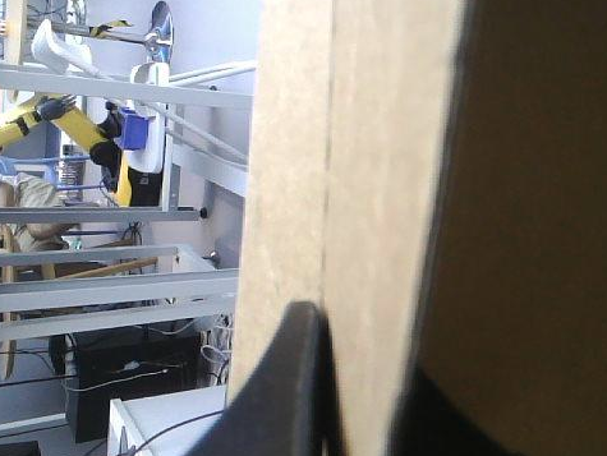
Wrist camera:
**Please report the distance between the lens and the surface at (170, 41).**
2.82 metres.

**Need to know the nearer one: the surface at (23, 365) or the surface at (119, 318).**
The surface at (119, 318).

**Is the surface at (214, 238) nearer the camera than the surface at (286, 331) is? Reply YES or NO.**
NO.

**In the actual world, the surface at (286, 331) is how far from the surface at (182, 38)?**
2.81 metres.

